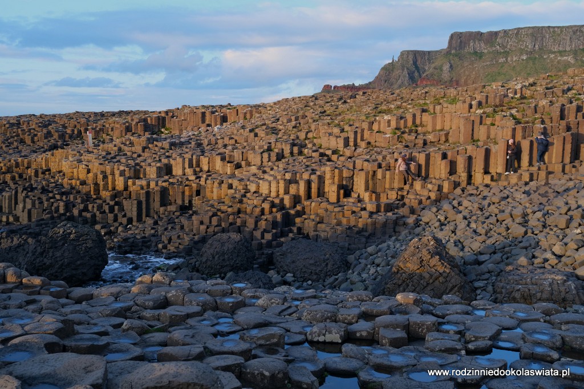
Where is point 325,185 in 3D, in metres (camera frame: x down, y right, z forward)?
(-0.26, 1.03, 18.92)

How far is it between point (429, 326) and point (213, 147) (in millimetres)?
19752

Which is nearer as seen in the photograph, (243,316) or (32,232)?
(243,316)

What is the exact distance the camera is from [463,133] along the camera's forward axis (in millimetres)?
20469

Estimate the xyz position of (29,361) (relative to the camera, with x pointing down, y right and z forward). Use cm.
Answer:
(152, -237, 553)

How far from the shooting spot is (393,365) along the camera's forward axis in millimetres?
6480

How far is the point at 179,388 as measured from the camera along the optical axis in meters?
4.80

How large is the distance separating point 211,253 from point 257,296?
5.84 metres

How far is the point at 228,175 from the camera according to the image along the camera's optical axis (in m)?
21.8

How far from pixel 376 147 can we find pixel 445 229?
7.40 meters

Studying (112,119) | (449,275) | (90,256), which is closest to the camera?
(449,275)

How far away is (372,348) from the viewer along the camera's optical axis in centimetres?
709

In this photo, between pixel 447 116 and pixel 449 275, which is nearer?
pixel 449 275

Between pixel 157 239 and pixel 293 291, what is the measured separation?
9750 mm

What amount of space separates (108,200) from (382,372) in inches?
705

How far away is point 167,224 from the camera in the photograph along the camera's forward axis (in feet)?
65.8

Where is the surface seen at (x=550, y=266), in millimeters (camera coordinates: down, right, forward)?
(1398, 5022, 11891)

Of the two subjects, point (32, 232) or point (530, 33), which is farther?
point (530, 33)

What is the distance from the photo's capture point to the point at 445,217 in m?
15.8

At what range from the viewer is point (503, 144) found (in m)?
17.8

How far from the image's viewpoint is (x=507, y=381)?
6.16 metres

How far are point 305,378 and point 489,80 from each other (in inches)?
3041

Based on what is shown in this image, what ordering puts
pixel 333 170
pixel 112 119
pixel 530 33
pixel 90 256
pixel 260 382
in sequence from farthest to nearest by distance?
pixel 530 33 → pixel 112 119 → pixel 333 170 → pixel 90 256 → pixel 260 382
